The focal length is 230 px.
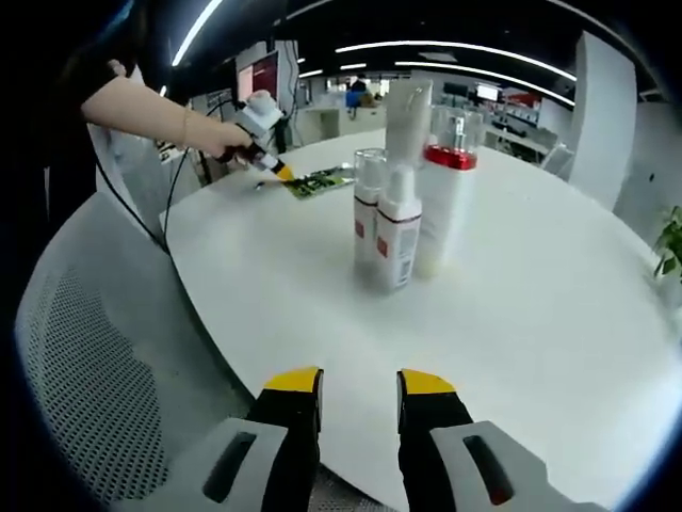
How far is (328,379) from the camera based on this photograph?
156 mm

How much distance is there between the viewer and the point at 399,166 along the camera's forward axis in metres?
0.146

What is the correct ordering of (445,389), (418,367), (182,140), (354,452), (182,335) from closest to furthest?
(445,389) → (354,452) → (418,367) → (182,335) → (182,140)

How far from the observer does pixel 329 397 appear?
0.145 metres

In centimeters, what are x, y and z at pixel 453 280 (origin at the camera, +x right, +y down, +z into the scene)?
(10.8, 1.4, 22.8)

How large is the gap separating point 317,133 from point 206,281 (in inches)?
152.94

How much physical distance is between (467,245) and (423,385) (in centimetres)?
23.2

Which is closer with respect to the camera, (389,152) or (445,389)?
(445,389)

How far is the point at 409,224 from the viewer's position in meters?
0.162

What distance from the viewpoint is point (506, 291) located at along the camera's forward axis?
0.211m

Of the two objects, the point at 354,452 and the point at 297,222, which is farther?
the point at 297,222

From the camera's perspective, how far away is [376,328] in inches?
7.47

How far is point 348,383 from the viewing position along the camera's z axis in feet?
0.503

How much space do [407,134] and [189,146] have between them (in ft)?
1.120

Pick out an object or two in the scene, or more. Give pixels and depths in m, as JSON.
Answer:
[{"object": "taller white bottle", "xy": [445, 207], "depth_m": 0.169}, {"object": "upright bottles", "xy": [410, 191], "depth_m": 0.150}]

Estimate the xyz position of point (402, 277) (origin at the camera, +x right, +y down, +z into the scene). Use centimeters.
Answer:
(4.3, 1.0, 19.9)

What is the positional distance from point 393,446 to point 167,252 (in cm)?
41.9

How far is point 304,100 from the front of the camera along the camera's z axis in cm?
355.3
